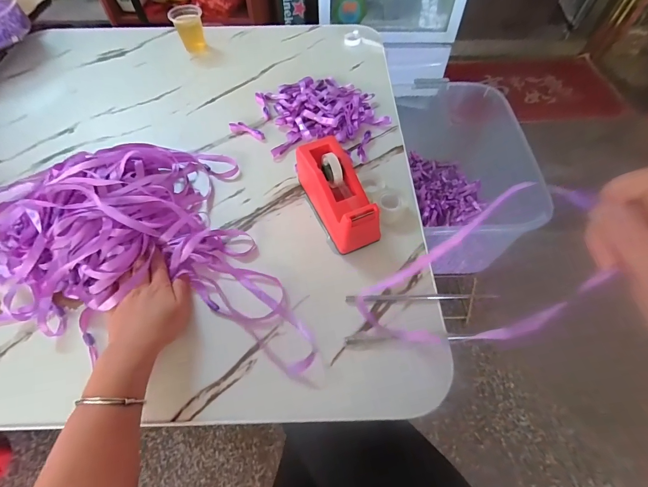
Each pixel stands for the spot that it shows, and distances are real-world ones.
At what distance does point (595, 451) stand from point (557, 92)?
6.128 feet

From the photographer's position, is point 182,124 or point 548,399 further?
point 548,399

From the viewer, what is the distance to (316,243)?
441mm

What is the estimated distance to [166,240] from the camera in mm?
423

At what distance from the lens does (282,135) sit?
55.4 centimetres

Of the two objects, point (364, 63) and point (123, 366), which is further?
point (364, 63)

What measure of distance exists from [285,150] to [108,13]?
154.0 centimetres

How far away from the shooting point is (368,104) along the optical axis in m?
0.590

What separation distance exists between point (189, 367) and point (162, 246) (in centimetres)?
16.2

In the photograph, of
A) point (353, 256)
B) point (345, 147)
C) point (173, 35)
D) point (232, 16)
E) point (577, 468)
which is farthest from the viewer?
point (232, 16)

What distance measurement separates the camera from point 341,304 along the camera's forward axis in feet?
1.283

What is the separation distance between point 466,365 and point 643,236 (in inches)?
38.44

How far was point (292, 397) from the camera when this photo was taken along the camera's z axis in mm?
335

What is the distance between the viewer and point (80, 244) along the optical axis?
39.9 cm

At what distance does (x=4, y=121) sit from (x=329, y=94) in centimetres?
57.9

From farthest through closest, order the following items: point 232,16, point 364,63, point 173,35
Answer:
point 232,16 → point 173,35 → point 364,63

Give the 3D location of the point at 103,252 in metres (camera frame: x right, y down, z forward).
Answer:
(-0.273, 0.011, 0.402)

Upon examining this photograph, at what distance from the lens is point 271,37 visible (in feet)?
2.480

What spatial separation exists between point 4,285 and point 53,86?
1.479 feet

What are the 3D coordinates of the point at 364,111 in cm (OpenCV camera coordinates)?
(7.1, -23.1, 56.5)

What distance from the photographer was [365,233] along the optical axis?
40.0 centimetres

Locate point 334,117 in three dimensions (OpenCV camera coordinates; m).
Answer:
(0.018, -0.215, 0.553)

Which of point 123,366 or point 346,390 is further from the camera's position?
point 346,390
